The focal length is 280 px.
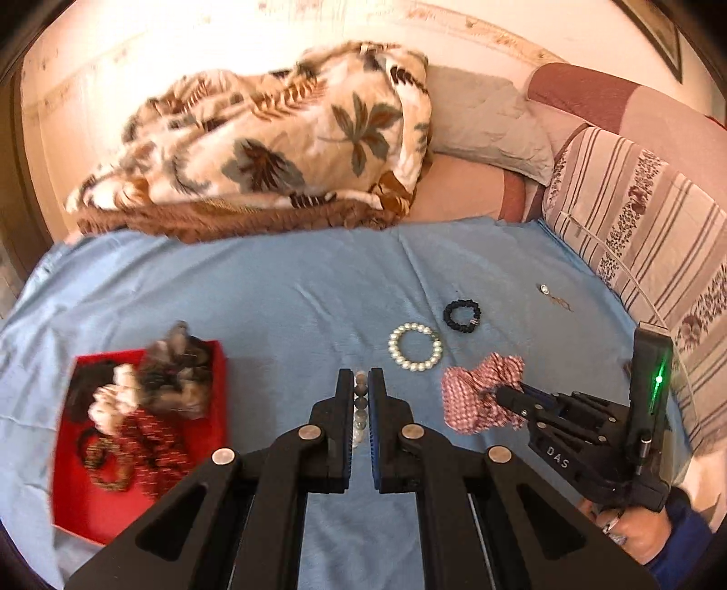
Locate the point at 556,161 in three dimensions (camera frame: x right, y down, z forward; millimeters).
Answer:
(497, -368, 515)

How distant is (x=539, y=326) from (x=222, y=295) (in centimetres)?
48.4

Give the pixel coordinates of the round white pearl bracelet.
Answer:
[415,347]

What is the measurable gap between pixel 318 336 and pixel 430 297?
0.572 feet

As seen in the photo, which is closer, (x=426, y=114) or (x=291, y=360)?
(x=291, y=360)

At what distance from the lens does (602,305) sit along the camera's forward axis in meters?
0.417

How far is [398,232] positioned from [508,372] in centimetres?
38.0

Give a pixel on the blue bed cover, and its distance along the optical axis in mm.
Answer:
(282, 290), 394 mm

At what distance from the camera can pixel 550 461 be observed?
126 millimetres

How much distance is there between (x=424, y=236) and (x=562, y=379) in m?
0.364

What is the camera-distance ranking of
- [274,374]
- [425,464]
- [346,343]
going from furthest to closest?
[346,343] > [274,374] > [425,464]

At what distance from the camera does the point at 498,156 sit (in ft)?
1.647

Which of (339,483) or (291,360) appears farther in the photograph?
(291,360)

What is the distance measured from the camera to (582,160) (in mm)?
436

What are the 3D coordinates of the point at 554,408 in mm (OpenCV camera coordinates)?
(156, 83, 177)

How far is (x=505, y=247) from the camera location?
0.524 meters

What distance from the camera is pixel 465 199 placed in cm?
58.2

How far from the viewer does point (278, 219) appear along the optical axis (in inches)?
19.29

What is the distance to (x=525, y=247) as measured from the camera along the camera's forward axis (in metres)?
0.539
